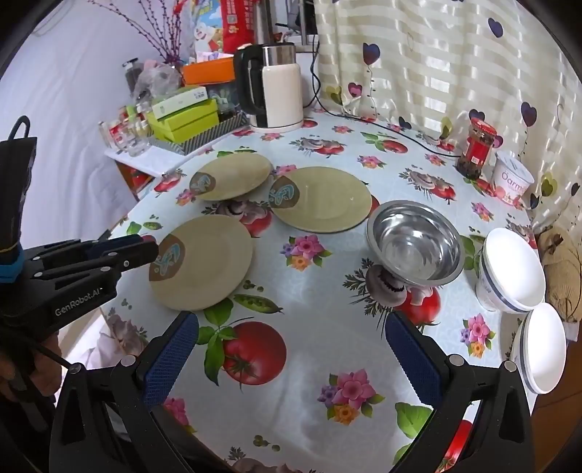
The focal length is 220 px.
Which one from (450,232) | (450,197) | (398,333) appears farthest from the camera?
(450,197)

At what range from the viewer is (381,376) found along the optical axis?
17.7 centimetres

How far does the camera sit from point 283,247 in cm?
28.2

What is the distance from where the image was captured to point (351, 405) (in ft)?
0.534

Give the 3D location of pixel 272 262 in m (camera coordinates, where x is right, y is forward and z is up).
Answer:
(-0.021, 0.269, -0.018)

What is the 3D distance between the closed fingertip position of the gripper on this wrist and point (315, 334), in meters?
0.099

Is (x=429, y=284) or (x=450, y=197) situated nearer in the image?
(x=429, y=284)

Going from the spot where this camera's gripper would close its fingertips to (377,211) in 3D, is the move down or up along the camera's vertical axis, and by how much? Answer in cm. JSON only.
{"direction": "up", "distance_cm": 8.0}

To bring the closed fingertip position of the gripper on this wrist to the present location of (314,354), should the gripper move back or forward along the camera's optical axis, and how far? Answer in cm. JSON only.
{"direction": "forward", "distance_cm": 7.0}

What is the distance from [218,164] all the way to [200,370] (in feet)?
1.190

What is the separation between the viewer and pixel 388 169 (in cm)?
37.8

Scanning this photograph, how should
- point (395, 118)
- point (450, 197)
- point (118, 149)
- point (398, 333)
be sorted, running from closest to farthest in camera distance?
point (398, 333), point (450, 197), point (395, 118), point (118, 149)

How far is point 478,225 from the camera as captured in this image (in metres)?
0.281

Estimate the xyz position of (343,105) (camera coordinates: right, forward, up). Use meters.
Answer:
(0.159, 0.559, 0.426)

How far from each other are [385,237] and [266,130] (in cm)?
40.6

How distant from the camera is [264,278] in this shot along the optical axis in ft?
0.841

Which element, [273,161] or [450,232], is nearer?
[450,232]

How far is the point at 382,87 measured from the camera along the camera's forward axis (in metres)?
0.436

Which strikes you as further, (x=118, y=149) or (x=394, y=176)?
(x=118, y=149)

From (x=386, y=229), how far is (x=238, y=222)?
197 mm

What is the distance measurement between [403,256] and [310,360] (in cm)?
16.8

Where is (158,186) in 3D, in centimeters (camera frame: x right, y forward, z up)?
(-28.1, 40.4, 12.9)

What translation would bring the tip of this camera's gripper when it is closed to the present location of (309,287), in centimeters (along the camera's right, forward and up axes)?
(2.0, 11.6, -0.8)

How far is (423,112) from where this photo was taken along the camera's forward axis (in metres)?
0.437

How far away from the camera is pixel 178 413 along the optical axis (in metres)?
0.159

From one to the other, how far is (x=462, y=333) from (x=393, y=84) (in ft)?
1.833

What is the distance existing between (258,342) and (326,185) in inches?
9.86
